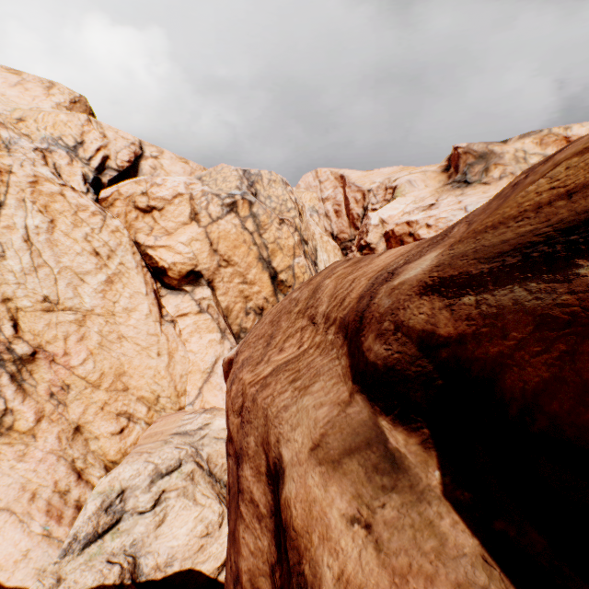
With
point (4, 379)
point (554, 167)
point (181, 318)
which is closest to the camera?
point (554, 167)

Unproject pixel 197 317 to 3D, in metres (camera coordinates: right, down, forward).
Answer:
(-7.77, 1.88, 23.56)

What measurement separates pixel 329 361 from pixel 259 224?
83.5 feet

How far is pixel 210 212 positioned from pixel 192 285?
6824 millimetres

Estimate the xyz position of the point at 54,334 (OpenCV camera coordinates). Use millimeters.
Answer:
(-12974, 2167, 15938)

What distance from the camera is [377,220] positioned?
32531mm

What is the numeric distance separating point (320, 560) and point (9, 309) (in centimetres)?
1904

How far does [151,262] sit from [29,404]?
1269 cm

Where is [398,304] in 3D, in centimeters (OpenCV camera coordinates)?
(119, 11, 336)

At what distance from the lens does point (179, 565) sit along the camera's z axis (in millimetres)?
12297

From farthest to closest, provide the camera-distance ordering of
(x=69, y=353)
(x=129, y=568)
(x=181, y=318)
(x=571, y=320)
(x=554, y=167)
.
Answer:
(x=181, y=318) > (x=69, y=353) > (x=129, y=568) > (x=554, y=167) > (x=571, y=320)

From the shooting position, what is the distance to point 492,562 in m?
2.08

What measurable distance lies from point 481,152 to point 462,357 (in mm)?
38360

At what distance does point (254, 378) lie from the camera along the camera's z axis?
5473 mm

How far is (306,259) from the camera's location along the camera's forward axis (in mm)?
33594

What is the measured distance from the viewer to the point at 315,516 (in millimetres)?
2986

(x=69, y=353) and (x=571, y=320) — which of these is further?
(x=69, y=353)

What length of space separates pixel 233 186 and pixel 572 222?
29.6m

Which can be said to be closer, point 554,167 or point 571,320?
point 571,320

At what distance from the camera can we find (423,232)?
2466 centimetres

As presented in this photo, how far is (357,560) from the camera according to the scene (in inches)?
97.1

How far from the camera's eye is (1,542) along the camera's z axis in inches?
410
